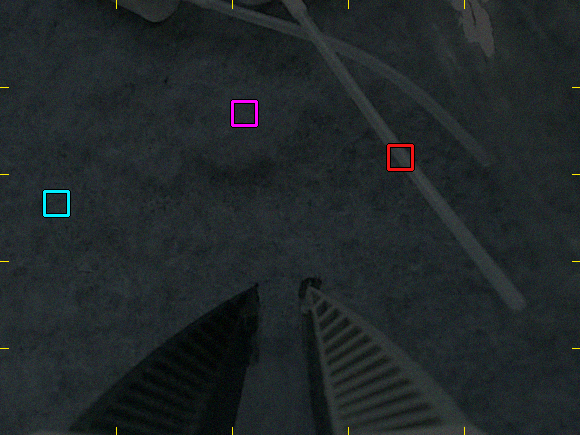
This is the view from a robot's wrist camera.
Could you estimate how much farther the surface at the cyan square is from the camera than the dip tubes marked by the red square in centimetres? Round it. That's about 4 centimeters.
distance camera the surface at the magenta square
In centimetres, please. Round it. Maybe 14 centimeters.
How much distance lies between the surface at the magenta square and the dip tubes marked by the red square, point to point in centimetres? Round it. I get 5 centimeters.
